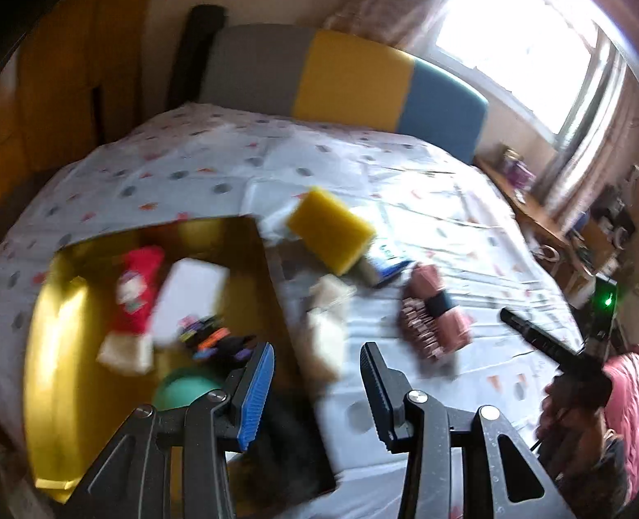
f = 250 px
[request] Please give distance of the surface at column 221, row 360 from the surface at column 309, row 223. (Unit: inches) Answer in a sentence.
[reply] The distance from the surface at column 221, row 360 to the surface at column 309, row 223 is 7.6 inches.
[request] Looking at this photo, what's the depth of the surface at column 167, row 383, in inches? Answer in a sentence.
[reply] The estimated depth of the surface at column 167, row 383 from the camera is 6.6 inches.
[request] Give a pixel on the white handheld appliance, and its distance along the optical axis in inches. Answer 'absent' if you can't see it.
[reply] absent
